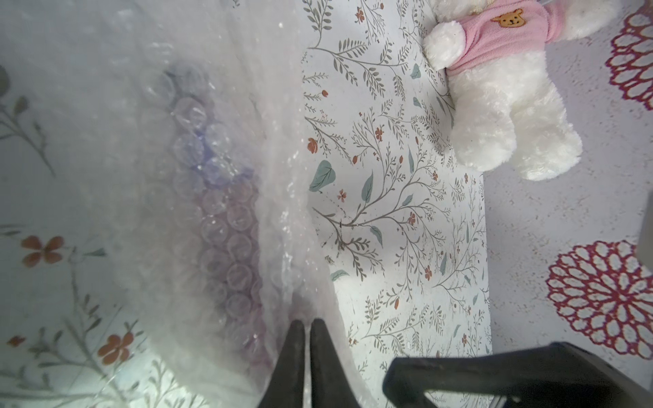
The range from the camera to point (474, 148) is 28.0cm.
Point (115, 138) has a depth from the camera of 10.4cm.
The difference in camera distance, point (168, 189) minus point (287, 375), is 4.6cm.
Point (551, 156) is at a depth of 29.6cm.
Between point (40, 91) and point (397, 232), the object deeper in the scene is point (397, 232).
